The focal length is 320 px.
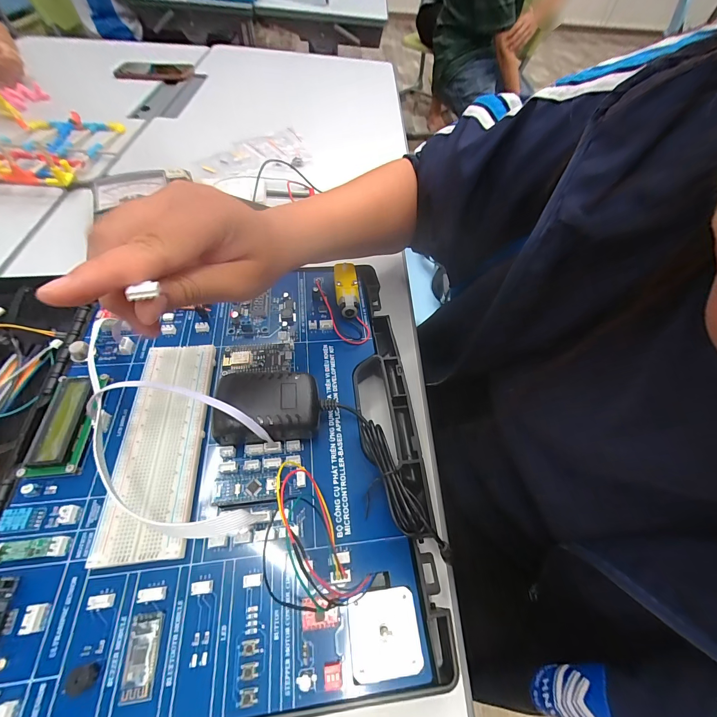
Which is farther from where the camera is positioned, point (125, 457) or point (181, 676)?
point (125, 457)

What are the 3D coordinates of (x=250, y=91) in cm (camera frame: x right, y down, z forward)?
(-29.3, -72.2, 86.6)

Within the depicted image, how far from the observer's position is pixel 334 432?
26.5 cm

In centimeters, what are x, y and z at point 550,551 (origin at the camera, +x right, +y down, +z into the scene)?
(14.8, 14.9, 24.7)

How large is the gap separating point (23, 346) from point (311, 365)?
277 mm

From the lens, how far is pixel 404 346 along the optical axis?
0.362m

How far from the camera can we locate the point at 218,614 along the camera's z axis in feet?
0.645

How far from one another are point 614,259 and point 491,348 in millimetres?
99

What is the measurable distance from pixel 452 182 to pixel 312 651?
34.3 centimetres

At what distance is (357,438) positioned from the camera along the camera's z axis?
26.5cm

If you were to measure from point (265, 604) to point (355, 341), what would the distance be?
0.700 ft

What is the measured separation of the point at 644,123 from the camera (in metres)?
0.150

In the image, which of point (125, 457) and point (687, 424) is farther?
point (125, 457)

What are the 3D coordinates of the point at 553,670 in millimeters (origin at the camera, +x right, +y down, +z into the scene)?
(126, 201, 207)

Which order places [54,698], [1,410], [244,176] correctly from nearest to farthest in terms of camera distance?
[54,698], [1,410], [244,176]

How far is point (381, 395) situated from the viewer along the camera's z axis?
32.3 centimetres

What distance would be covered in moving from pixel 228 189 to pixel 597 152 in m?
0.501

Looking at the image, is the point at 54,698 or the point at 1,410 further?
the point at 1,410

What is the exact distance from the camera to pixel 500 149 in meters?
0.229

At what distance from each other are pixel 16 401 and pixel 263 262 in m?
0.263

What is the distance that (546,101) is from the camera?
20.7 cm

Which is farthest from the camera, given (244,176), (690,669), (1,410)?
(244,176)

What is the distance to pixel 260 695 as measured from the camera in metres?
0.178
